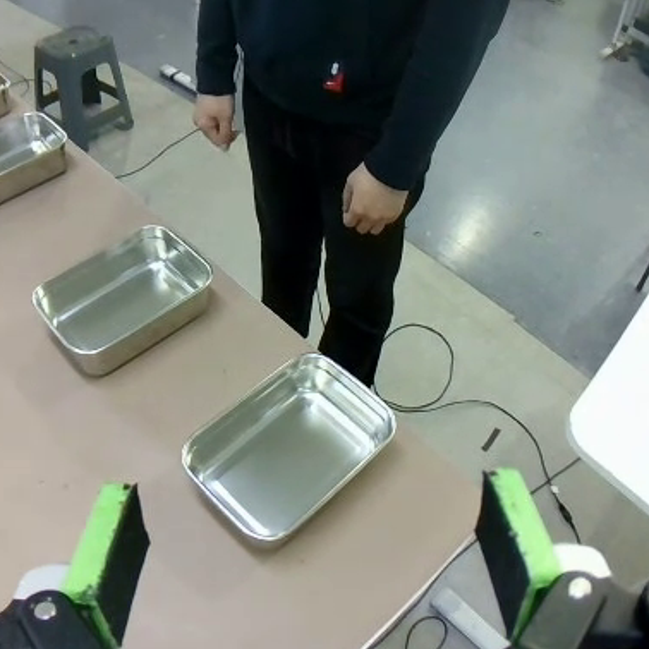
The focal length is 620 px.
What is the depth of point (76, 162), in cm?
88.8
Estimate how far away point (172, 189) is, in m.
2.273
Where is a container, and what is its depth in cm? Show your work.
Location: (306, 430)
Opposite edges: (218, 508), (356, 380)
Apparent span = sqrt((356 - 218)^2 + (508 - 380)^2) = 188 px
Physical span ≈ 18.5 cm
Distance = focal length * physical span / apparent span = 620 * 18.5 / 188 = 61.0 cm
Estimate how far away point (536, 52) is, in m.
3.264
